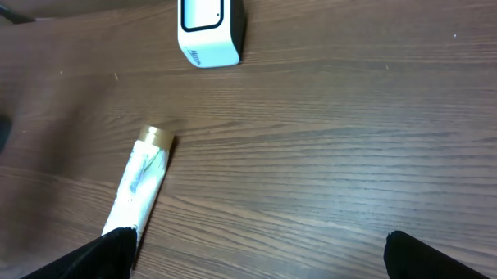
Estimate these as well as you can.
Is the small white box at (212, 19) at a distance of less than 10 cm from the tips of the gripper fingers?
nope
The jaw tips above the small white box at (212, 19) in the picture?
nope
